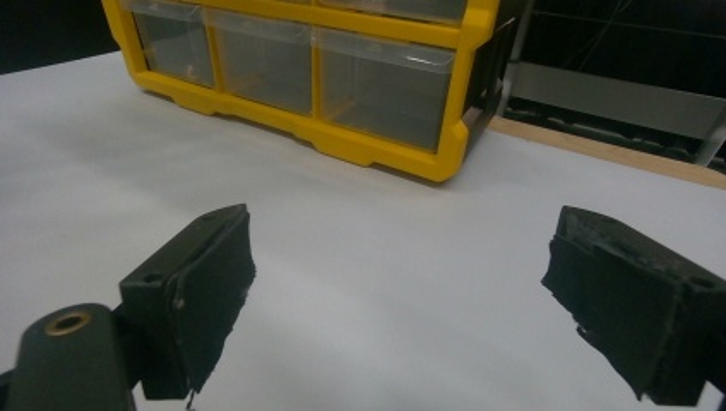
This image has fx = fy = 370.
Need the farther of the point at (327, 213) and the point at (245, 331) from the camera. That's the point at (327, 213).
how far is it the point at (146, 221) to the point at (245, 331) Approximately 12.3 cm.
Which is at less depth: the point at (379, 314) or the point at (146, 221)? The closer one is the point at (379, 314).
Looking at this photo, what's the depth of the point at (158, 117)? It's 38.8 cm away.
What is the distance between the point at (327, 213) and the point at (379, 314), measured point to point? ~9.4 cm
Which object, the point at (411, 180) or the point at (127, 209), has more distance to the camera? The point at (411, 180), by depth.
